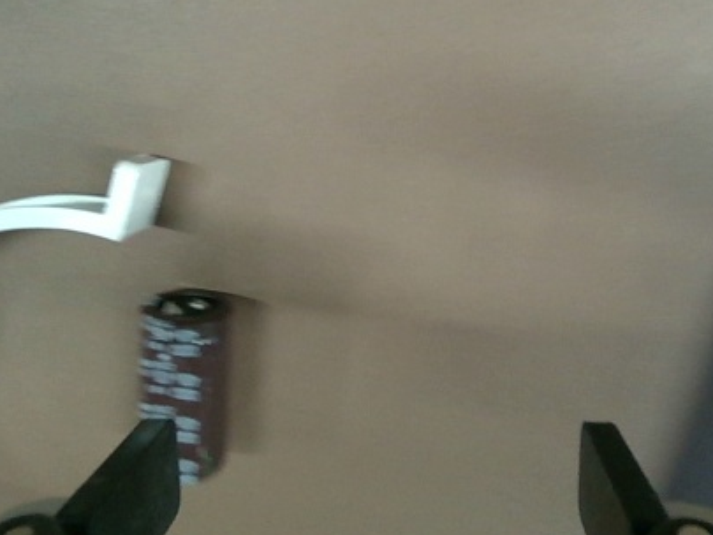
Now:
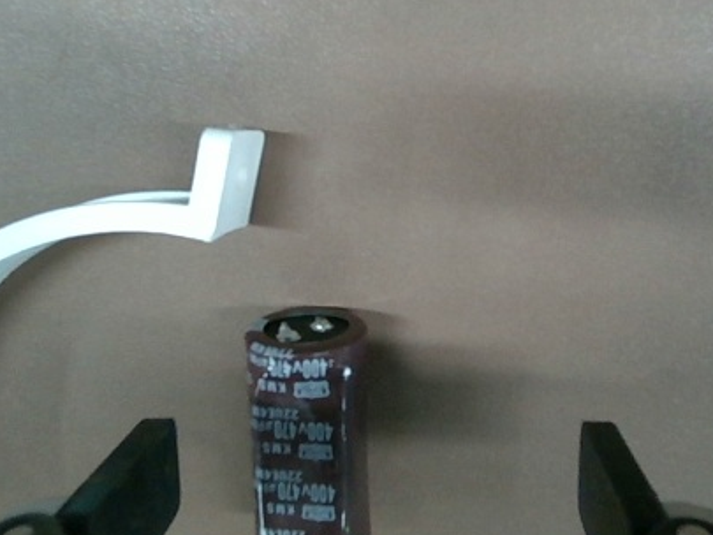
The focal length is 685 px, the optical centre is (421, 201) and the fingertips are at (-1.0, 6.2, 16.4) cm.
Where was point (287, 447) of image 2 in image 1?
[164, 389]
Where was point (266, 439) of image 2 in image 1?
[148, 382]
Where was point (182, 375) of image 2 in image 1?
[91, 331]
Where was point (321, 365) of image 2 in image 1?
[195, 334]
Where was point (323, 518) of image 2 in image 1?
[189, 441]
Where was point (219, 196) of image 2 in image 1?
[127, 209]
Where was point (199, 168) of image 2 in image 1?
[113, 188]
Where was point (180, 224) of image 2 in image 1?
[95, 227]
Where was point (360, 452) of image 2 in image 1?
[222, 396]
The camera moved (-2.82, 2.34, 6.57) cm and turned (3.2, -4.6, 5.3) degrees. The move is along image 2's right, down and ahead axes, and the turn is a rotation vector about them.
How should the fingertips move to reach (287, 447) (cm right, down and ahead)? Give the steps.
Same point in image 1: (164, 389)
Lens distortion: small
Corrected for the turn = (164, 389) rotated by (-3.2, 4.6, -5.3) degrees = (241, 446)
Disparity in x = 241 - 287 = -46 px
Pixels from centre = 241 - 421 = -180 px
Depth = (focal length * move right - pixels from centre * move ahead) / disparity = (685 * (-2.82) - (-180) * 6.57) / (-46) = (-1931.7 - (-1182.6)) / (-46) = -749.1 / (-46) = 16.3 cm
Right of the camera = (x - centre x) * depth / focal length = (287 - 421) * 16.3 / 685 = -3.2 cm
Down from the camera = (y - centre y) * depth / focal length = (447 - 201) * 16.3 / 685 = 5.9 cm
From the fingertips = (right, down, depth) - fingertips = (-3.2, 5.9, 16.3) - (-1.0, 6.2, 16.4) = (-2.2, -0.3, -0.1) cm
If I closed now, would that point be between the fingertips? maybe
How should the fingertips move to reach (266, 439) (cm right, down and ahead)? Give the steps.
Same point in image 1: (148, 382)
Lens distortion: small
Corrected for the turn = (148, 382) rotated by (-3.2, 4.6, -5.3) degrees = (225, 440)
Disparity in x = 225 - 266 = -41 px
Pixels from centre = 225 - 421 = -196 px
Depth = (focal length * move right - pixels from centre * move ahead) / disparity = (685 * (-2.82) - (-196) * 6.57) / (-41) = (-1931.7 - (-1287.72)) / (-41) = -643.98 / (-41) = 15.7 cm
Right of the camera = (x - centre x) * depth / focal length = (266 - 421) * 15.7 / 685 = -3.6 cm
Down from the camera = (y - centre y) * depth / focal length = (439 - 201) * 15.7 / 685 = 5.5 cm
From the fingertips = (right, down, depth) - fingertips = (-3.6, 5.5, 15.7) - (-1.0, 6.2, 16.4) = (-2.6, -0.7, -0.7) cm
If I closed now, would that point be between the fingertips? maybe
